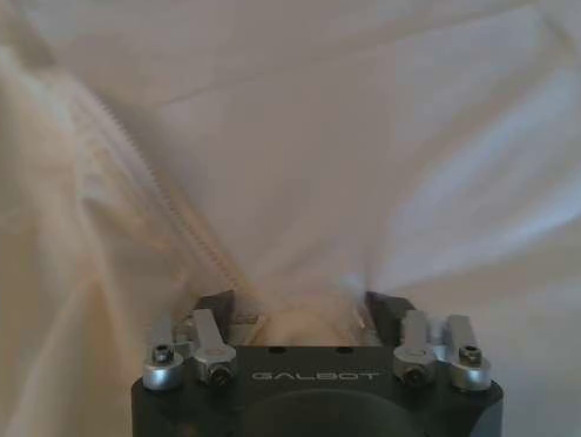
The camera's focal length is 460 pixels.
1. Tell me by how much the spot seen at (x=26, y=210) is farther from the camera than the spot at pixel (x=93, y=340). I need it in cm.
4.5 cm.
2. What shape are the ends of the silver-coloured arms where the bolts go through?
Rounded
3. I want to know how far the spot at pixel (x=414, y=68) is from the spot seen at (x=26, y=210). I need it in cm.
24.0 cm.
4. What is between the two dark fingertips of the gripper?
A bunched-up part of the pale cloth is between the fingertips.
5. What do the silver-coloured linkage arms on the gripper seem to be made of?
Metal
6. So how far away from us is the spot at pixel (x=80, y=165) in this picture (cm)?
26.1 cm.
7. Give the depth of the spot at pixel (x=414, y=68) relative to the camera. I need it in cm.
26.9 cm.
